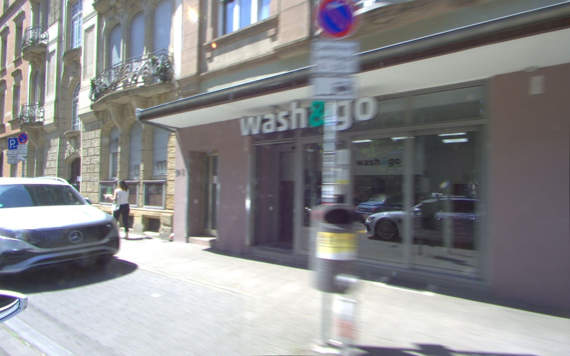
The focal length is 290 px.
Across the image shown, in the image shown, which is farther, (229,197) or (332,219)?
(229,197)

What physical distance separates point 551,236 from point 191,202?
7497 millimetres

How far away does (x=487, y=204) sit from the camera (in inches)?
160

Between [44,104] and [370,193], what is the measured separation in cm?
1639

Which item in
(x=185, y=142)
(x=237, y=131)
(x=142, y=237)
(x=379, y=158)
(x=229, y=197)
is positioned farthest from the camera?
(x=379, y=158)

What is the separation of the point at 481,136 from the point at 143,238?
8246 mm

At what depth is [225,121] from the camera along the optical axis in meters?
7.01

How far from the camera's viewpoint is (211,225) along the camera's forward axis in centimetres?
715

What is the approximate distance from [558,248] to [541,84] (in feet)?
6.64

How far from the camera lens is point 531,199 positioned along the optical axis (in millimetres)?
3794

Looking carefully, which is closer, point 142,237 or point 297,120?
point 297,120

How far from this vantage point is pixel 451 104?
529cm

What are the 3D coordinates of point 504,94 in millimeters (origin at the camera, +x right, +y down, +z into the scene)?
(3011, -1181, 4004)

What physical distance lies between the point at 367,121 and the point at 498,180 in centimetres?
316

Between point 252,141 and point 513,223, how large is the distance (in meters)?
4.85

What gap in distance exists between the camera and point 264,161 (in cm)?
728

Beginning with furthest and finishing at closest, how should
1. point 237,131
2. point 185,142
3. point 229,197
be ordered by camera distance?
1. point 185,142
2. point 229,197
3. point 237,131

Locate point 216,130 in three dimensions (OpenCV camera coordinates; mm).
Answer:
(-1687, -1243, 7172)

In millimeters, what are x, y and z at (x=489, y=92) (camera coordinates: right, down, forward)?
(2874, -1225, 4091)

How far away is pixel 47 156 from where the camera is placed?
544 inches

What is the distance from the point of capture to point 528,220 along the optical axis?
3.81 meters

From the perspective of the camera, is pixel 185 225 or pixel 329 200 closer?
pixel 329 200

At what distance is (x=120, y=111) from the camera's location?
33.0 feet
